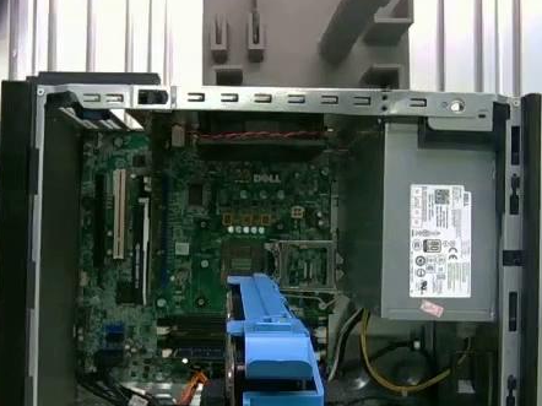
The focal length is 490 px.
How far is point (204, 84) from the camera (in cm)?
49.3
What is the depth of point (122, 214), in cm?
46.3
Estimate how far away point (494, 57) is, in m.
0.500
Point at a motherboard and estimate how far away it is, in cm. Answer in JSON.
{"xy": [175, 218], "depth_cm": 47.6}
